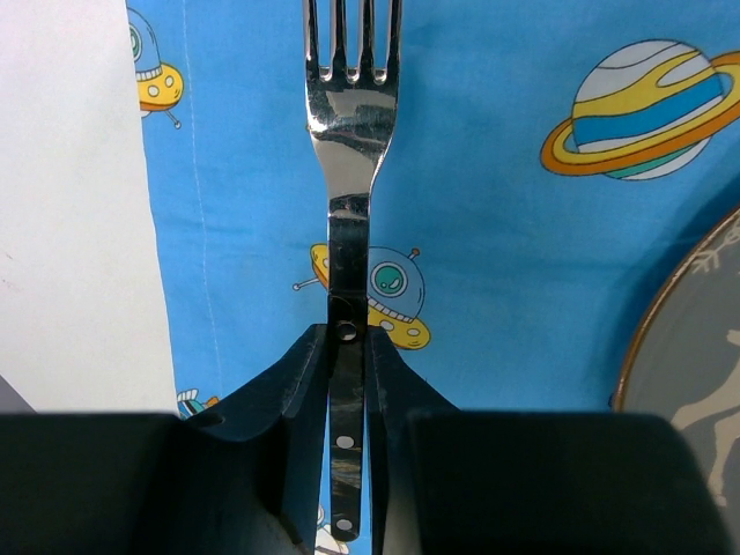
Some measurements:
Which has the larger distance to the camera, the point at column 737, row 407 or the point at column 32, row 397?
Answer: the point at column 32, row 397
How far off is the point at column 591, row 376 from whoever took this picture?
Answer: 16.3 cm
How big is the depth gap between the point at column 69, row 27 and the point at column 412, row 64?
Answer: 3.6 cm
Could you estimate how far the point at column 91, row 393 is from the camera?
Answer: 26.5 cm
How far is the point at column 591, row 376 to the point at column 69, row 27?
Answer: 24.1 cm
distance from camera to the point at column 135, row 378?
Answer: 24.6 cm
